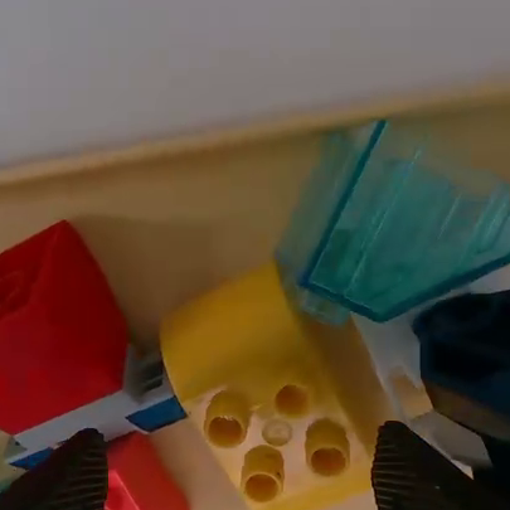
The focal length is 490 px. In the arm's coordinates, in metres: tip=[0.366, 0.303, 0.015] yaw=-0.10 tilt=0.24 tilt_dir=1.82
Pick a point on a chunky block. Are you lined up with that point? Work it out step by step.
Chunky block: pixel (33, 339)
Where the gripper would land: (247, 416)
Error right in the picture ≈ -0.043 m
Error up in the picture ≈ 0.020 m
Picture right, in the arm's axes = (cos(yaw), sin(yaw)) = (cos(-0.10), sin(-0.10)) = (0.995, -0.100)
Picture up, in the arm's axes = (-sin(yaw), cos(yaw)) = (0.100, 0.995)
Move = error right · picture right + error up · picture up = -0.043 · (0.995, -0.100) + 0.020 · (0.100, 0.995) = (-0.041, 0.024) m
New position = tip + move = (0.366, 0.303) + (-0.041, 0.024) = (0.325, 0.327) m
Distance to move = √((-0.041)² + 0.024²) = 0.048 m
Lined up (within 0.02 m)? 0.048 ≥ 0.02, so no
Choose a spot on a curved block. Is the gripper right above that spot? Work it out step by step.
Curved block: pixel (228, 333)
Where the gripper would land: (247, 416)
Error right in the picture ≈ -0.005 m
Error up in the picture ≈ 0.018 m
Picture right, in the arm's axes = (cos(yaw), sin(yaw)) = (cos(-0.10), sin(-0.10)) = (0.995, -0.100)
Picture up, in the arm's axes = (-sin(yaw), cos(yaw)) = (0.100, 0.995)
Move = error right · picture right + error up · picture up = -0.005 · (0.995, -0.100) + 0.018 · (0.100, 0.995) = (-0.003, 0.018) m
New position = tip + move = (0.366, 0.303) + (-0.003, 0.018) = (0.363, 0.321) m
Distance to move = √((-0.003)² + 0.018²) = 0.018 m
Lined up (within 0.02 m)? 0.018 < 0.02, so yes
